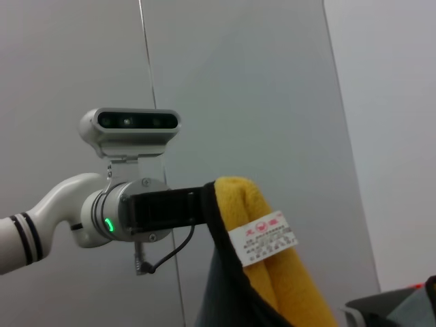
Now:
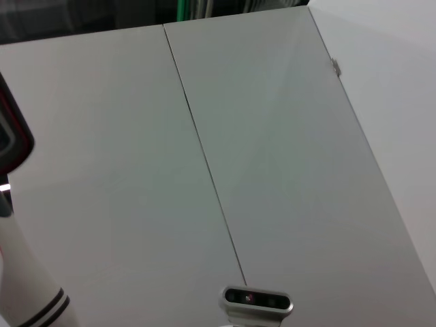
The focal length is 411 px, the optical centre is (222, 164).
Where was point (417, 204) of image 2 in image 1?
[372, 148]
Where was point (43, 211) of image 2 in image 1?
out of view
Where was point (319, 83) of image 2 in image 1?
out of view
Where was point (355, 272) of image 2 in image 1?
[291, 210]
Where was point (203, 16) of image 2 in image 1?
out of view
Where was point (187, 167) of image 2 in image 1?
[124, 64]
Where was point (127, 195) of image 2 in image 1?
[47, 82]
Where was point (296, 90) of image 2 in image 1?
[269, 0]
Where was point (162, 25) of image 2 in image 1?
out of view
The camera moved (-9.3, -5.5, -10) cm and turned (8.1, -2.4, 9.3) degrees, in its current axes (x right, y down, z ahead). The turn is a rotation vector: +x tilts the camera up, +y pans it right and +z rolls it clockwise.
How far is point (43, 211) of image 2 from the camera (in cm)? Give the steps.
Same point in image 1: out of view, so can't triangulate
Depth by eye ≈ 81.9 cm
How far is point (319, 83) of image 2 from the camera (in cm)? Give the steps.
Same point in image 1: out of view, so can't triangulate
Depth by eye ≈ 105.9 cm
